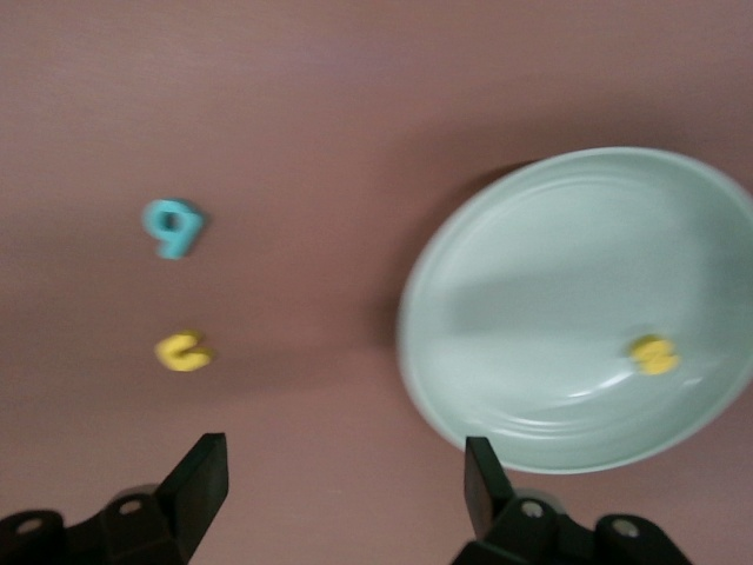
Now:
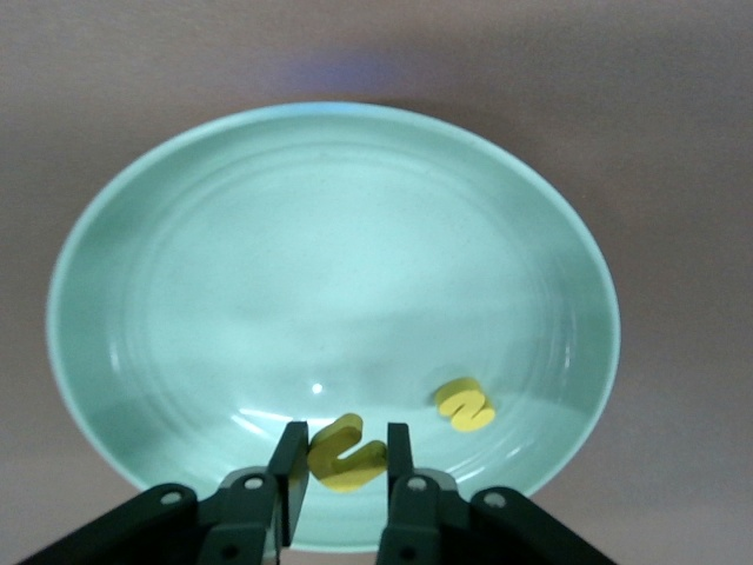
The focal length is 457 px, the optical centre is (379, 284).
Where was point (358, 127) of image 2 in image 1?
[614, 166]
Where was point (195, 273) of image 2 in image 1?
[484, 262]
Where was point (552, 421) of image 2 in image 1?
[720, 364]
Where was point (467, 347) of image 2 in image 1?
[655, 312]
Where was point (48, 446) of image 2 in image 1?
[343, 397]
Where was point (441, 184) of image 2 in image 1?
[653, 198]
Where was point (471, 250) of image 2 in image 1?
[665, 241]
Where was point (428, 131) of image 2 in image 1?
[661, 166]
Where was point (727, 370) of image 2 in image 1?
out of view
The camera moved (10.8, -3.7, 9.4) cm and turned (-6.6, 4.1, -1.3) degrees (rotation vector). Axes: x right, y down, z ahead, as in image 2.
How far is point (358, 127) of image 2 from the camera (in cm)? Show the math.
Match in image 1: (614, 166)
Lens distortion: small
Corrected for the turn = (614, 166) rotated by (6.6, -4.1, 1.3) degrees = (585, 118)
Parallax in x = 585 - 358 = 227 px
Pixels from centre = 585 - 379 = 206 px
Depth = (focal length * move right - pixels from centre * move ahead) / parallax = (457 * 10.8 - 206 * 9.4) / 227 = (4935.6 - 1936.4) / 227 = 2999.2 / 227 = 13.2 cm
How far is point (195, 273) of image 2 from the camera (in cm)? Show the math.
Match in image 1: (484, 262)
Lens distortion: small
Corrected for the turn = (484, 262) rotated by (6.6, -4.1, 1.3) degrees = (452, 211)
Parallax in x = 452 - 195 = 257 px
Pixels from centre = 452 - 379 = 73 px
Depth = (focal length * move right - pixels from centre * move ahead) / parallax = (457 * 10.8 - 73 * 9.4) / 257 = (4935.6 - 686.2) / 257 = 4249.4 / 257 = 16.5 cm
